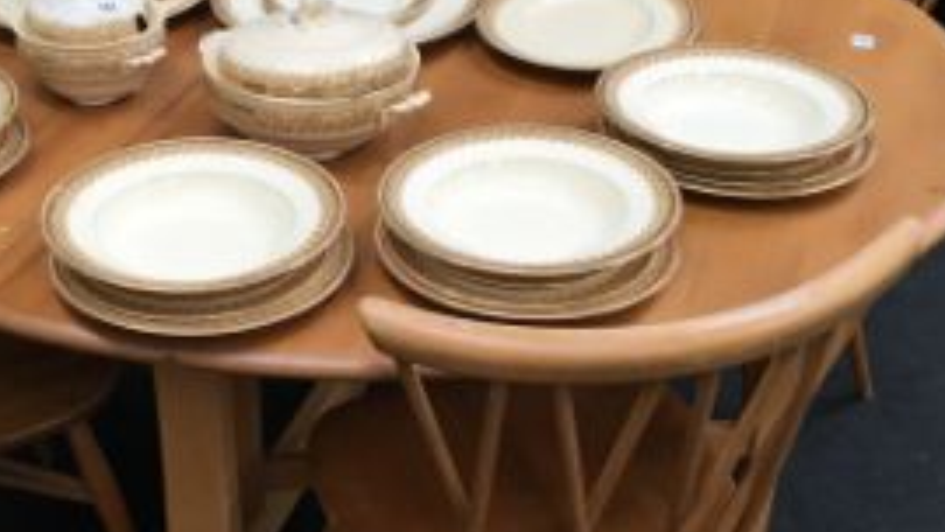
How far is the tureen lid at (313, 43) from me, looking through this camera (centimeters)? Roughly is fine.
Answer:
About 159 centimeters from the camera.
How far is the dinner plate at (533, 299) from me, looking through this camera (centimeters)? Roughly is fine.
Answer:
About 142 centimeters from the camera.
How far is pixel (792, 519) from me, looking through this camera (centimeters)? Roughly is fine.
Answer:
About 216 centimeters from the camera.
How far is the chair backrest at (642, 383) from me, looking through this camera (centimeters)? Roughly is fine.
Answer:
About 146 centimeters from the camera.
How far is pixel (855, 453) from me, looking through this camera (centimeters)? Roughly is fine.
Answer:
About 227 centimeters from the camera.
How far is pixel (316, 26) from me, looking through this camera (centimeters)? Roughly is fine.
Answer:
About 160 centimeters from the camera.
